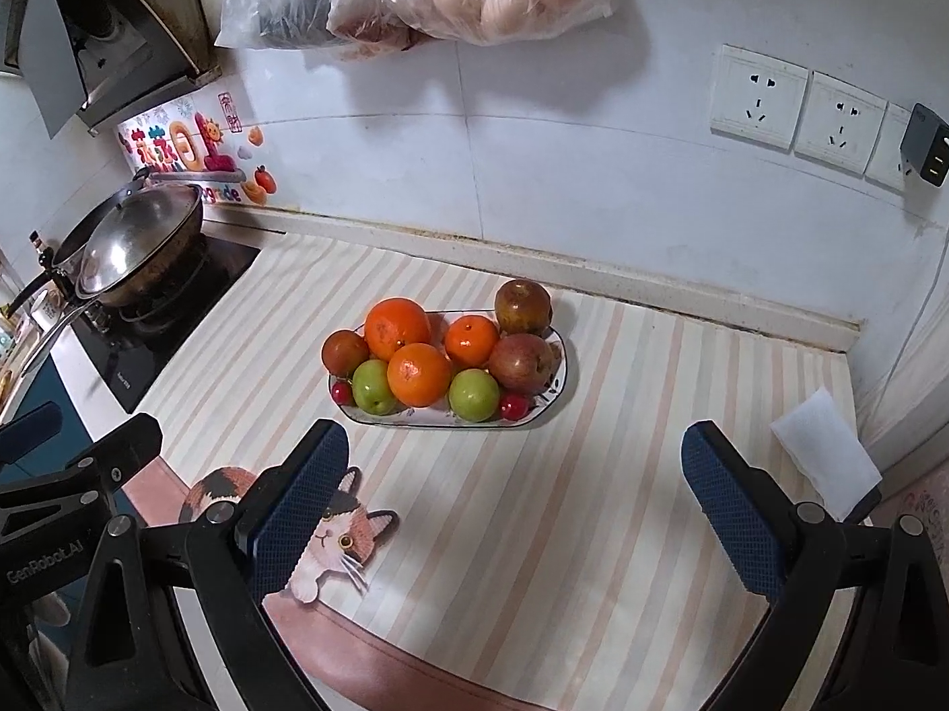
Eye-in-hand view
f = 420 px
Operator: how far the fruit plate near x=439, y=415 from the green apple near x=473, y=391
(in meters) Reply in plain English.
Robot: The distance of the fruit plate near x=439, y=415 from the green apple near x=473, y=391 is about 0.067m.
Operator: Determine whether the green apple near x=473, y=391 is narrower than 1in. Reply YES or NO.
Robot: NO.
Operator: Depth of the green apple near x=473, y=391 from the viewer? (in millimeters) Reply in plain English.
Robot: From where the picture was taken, the green apple near x=473, y=391 is about 392mm away.
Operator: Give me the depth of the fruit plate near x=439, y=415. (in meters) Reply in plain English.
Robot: The fruit plate near x=439, y=415 sits 0.431m from the camera.
